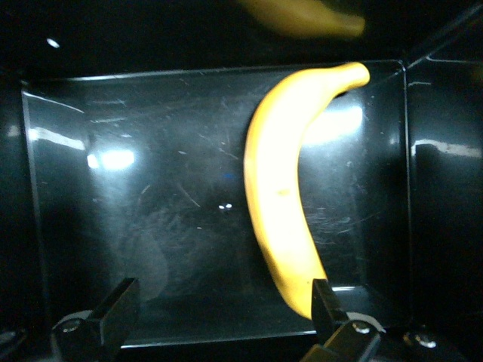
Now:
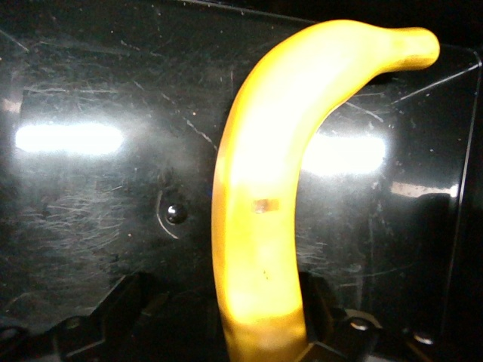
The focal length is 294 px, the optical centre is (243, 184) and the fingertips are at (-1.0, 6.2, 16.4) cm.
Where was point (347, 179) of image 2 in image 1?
[330, 163]
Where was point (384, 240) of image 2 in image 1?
[361, 197]
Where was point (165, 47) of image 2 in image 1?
[195, 104]
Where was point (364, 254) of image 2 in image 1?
[350, 209]
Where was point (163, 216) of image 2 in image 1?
[217, 212]
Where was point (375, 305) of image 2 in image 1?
[364, 241]
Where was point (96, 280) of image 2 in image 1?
[184, 259]
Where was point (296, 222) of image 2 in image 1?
[302, 198]
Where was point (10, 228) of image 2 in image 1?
[125, 239]
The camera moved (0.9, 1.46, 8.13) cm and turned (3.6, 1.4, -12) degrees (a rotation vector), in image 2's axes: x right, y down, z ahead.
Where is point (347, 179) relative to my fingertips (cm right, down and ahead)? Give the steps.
In image 1: (330, 163)
Lens distortion: small
Without the rotation = (330, 163) rotated by (-3.6, -1.4, 12) degrees = (323, 199)
Shift in x = 323 - 347 = -24 px
Pixels from centre = 323 - 243 = 80 px
Depth = (focal length * move right - pixels from centre * move ahead) / shift = (294 * 0.9 - 80 * 8.13) / (-24) = (264.6 - 650.4) / (-24) = -385.8 / (-24) = 16.1 cm
Right of the camera = (x - centre x) * depth / focal length = (347 - 243) * 16.1 / 294 = 5.7 cm
Down from the camera = (y - centre y) * depth / focal length = (179 - 184) * 16.1 / 294 = -0.3 cm
From the fingertips = (right, down, depth) - fingertips = (5.7, -0.3, 16.1) - (-1.0, 6.2, 16.4) = (6.7, -6.5, -0.3) cm
Would closing now pinch that exact spot? no
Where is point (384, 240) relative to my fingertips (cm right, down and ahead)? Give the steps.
In image 1: (361, 197)
Lens distortion: small
Without the rotation = (361, 197) rotated by (-3.6, -1.4, 12) degrees = (346, 239)
Shift in x = 346 - 384 = -38 px
Pixels from centre = 346 - 243 = 103 px
Depth = (focal length * move right - pixels from centre * move ahead) / shift = (294 * 0.9 - 103 * 8.13) / (-38) = (264.6 - 837.39) / (-38) = -572.79 / (-38) = 15.1 cm
Right of the camera = (x - centre x) * depth / focal length = (384 - 243) * 15.1 / 294 = 7.2 cm
Down from the camera = (y - centre y) * depth / focal length = (240 - 184) * 15.1 / 294 = 2.9 cm
From the fingertips = (right, down, depth) - fingertips = (7.2, 2.9, 15.1) - (-1.0, 6.2, 16.4) = (8.2, -3.3, -1.3) cm
Would closing now pinch that exact spot? no
